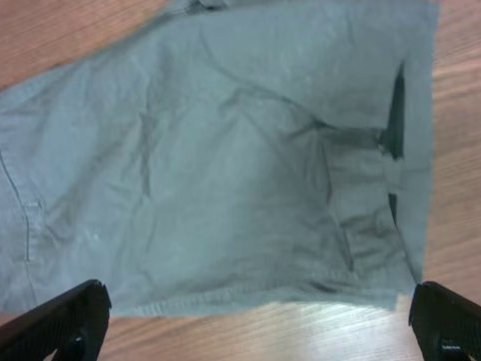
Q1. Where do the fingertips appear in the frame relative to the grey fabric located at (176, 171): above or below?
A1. In the frame, the fingertips are below the grey fabric located at (176, 171).

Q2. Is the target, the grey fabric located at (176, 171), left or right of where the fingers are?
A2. Left!

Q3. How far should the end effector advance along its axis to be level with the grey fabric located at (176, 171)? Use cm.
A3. Estimated 23.4 cm.

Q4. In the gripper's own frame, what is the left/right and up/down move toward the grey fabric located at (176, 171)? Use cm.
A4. Move 8.6 cm left and 6.1 cm down.

